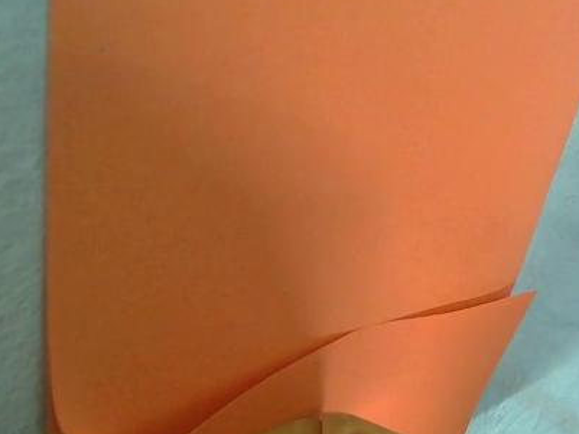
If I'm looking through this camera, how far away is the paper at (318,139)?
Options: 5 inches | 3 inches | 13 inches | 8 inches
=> 3 inches
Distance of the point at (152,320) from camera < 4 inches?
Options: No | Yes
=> Yes
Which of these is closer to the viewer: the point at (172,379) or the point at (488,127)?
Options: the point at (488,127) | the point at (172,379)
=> the point at (172,379)
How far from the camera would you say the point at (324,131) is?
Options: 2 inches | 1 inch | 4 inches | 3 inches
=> 3 inches
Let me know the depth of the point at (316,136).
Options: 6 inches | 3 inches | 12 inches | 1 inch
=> 3 inches
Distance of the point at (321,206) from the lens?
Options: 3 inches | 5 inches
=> 3 inches
